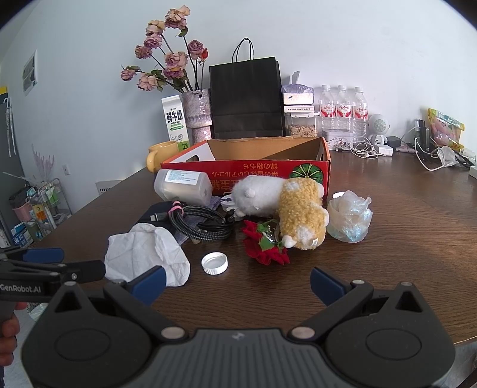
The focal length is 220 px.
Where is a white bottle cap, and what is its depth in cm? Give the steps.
Position in the image: (214, 263)
Edge pixels: (202, 267), (227, 259)
Apparent span = sqrt((227 - 202)^2 + (267 - 259)^2) = 26 px
Real span: about 2.9 cm
Depth = focal length * real span / apparent span = 220 * 2.9 / 26 = 24.5 cm
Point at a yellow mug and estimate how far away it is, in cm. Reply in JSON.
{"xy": [161, 151], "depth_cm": 59.5}
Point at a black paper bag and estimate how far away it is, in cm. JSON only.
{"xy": [246, 90], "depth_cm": 67.5}
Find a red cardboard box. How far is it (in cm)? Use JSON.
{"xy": [309, 163], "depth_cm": 33.7}
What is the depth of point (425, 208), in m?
0.298
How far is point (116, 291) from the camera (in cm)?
7.4
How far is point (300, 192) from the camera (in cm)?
25.4
